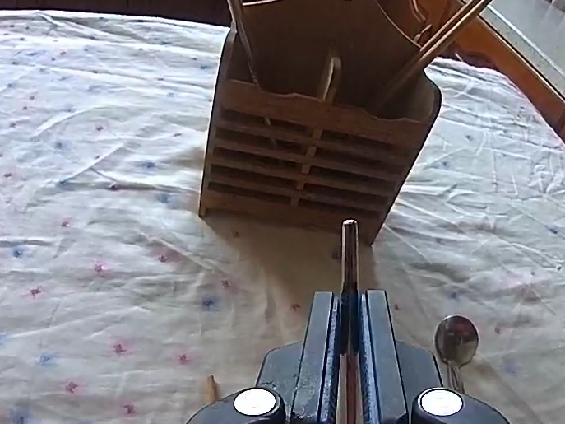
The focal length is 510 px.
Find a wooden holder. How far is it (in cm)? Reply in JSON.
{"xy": [287, 158], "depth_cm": 35.3}
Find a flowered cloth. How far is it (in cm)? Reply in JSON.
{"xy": [31, 284], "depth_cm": 28.0}
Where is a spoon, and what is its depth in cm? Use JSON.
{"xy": [456, 333], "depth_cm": 34.4}
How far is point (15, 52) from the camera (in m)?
0.464
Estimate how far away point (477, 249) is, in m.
0.448
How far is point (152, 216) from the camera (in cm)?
35.9
